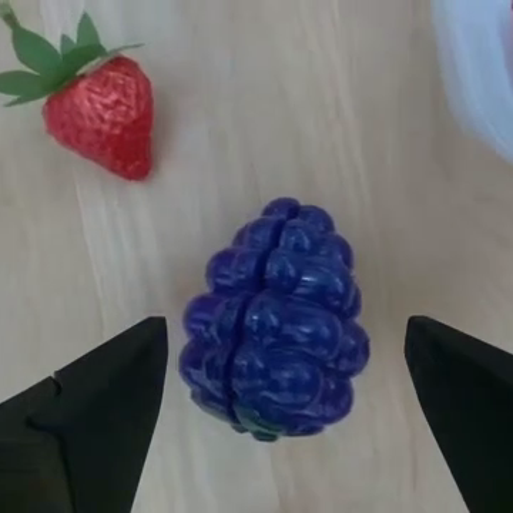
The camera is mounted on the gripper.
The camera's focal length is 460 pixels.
Input: From the camera's view, to catch the strawberry seen at (99, 110) before it topples sideways into the dark purple berry seen at (274, 321), put the support on its left or right side?
Output: Right.
Input: Measuring how far the dark purple berry seen at (274, 321) is from the strawberry seen at (99, 110), with the tape's end hooked on the dark purple berry seen at (274, 321), which way does the tape run across the photo: left or right?
Output: Left.
